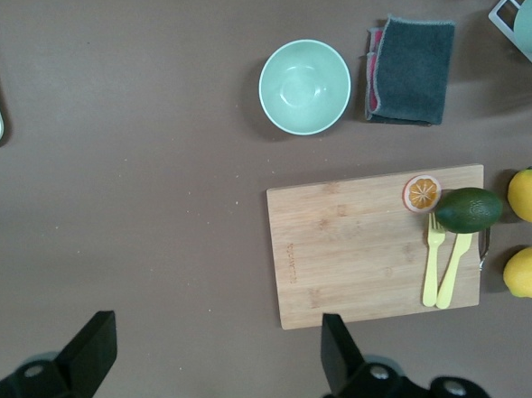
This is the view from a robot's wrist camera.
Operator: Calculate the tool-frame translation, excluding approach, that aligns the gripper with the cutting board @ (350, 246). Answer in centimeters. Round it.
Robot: 18 centimeters to the right / 7 centimeters down
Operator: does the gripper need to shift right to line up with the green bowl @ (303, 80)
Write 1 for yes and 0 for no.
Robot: 1
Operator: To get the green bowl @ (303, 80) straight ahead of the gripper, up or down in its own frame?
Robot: up
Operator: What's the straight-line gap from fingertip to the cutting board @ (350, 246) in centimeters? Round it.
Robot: about 42 centimeters
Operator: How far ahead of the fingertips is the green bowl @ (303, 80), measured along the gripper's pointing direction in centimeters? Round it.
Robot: about 35 centimeters
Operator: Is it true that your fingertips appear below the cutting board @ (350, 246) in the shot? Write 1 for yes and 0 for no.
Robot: 1
